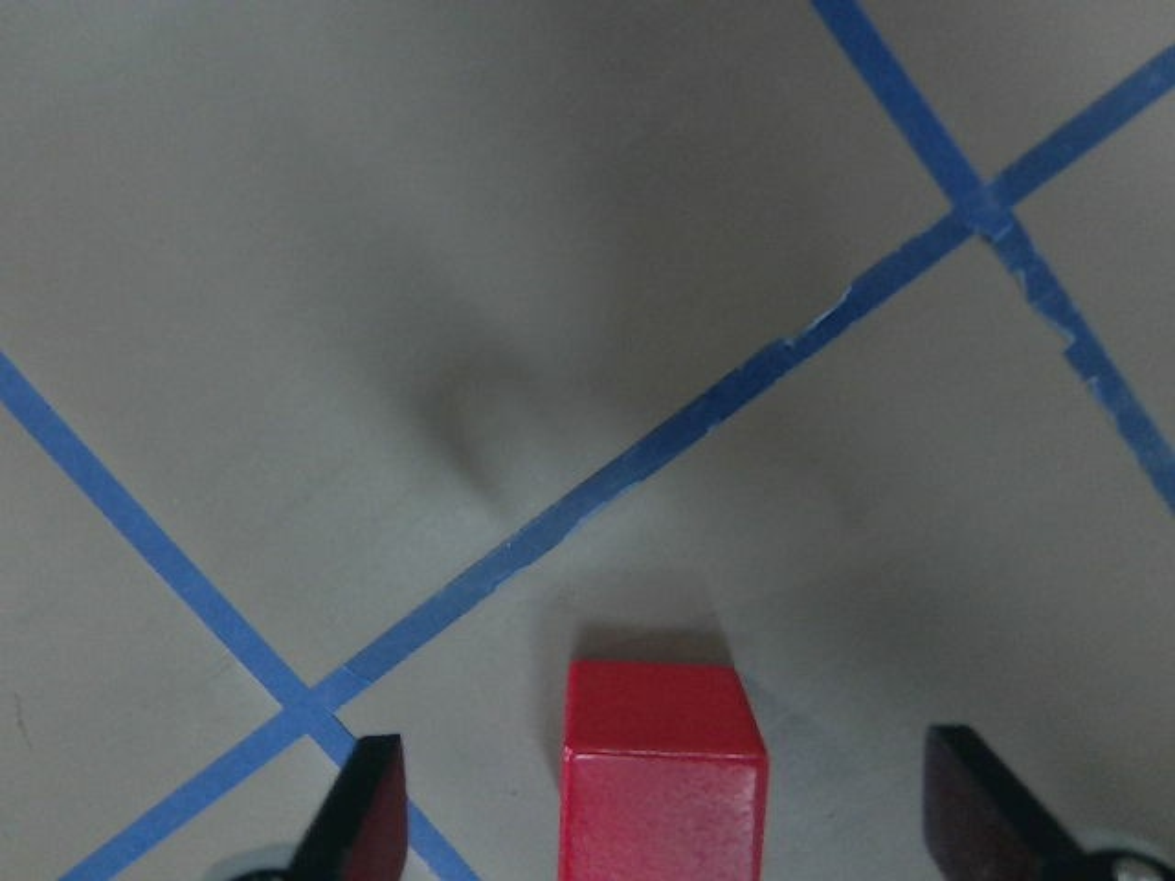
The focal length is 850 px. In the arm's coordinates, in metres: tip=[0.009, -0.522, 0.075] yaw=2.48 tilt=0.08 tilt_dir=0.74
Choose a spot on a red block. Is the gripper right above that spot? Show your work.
Red block: pixel (661, 760)
Spot straight below the gripper: (640, 595)
Error right in the image ≈ 0.003 m
Error up in the image ≈ -0.022 m
Image right, in the arm's axes = (cos(yaw), sin(yaw)) = (cos(2.48), sin(2.48)) = (-0.789, 0.614)
Image up, in the arm's axes = (-sin(yaw), cos(yaw)) = (-0.614, -0.789)
Move = error right * image right + error up * image up = 0.003 * (-0.789, 0.614) + (-0.022) * (-0.614, -0.789) = (0.011, 0.019) m
New position = tip + move = (0.009, -0.522) + (0.011, 0.019) = (0.020, -0.503) m
Distance to move = sqrt(0.011^2 + 0.019^2) = 0.022 m
Lined up (within 0.02 m)? 0.022 >= 0.02, so no
